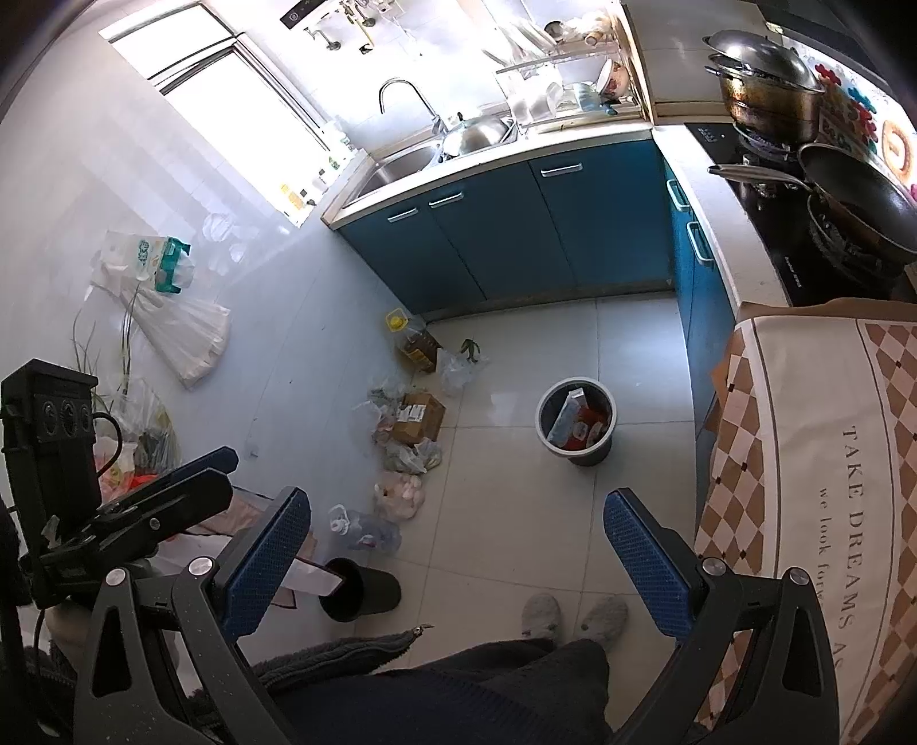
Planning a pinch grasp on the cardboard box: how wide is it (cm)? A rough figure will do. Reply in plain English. Close to 18 centimetres.
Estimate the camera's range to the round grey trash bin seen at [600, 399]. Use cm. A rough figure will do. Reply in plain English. 101 centimetres.
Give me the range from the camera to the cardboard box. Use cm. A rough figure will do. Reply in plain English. 138 centimetres or so.
